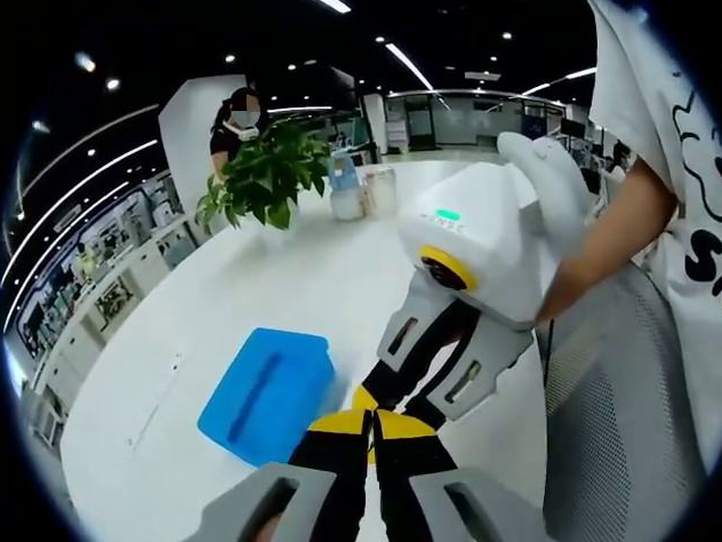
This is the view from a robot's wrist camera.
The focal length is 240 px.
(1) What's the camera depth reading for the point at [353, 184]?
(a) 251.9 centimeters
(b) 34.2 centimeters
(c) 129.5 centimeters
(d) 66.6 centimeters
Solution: d
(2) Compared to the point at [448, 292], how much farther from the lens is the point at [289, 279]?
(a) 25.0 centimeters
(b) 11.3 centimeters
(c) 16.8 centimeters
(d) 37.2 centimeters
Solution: d
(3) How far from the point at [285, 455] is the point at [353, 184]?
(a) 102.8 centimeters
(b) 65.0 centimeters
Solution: b
